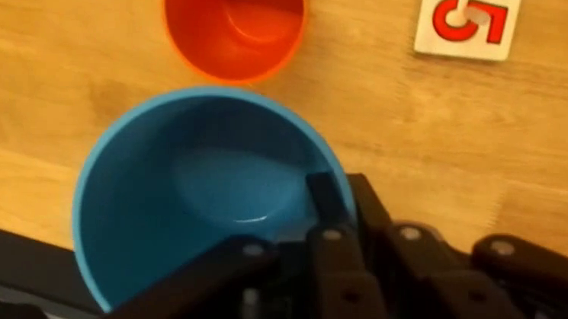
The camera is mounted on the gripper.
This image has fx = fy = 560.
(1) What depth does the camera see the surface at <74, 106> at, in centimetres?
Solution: Estimated at 41.6 cm.
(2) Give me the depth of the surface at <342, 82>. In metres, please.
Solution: Roughly 0.374 m from the viewpoint.
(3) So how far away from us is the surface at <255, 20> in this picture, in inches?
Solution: I'd say 14.4 in.
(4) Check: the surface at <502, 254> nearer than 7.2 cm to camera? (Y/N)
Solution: N
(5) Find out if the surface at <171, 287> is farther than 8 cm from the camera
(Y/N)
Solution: Y
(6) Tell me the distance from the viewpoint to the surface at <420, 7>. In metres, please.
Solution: Maybe 0.353 m.
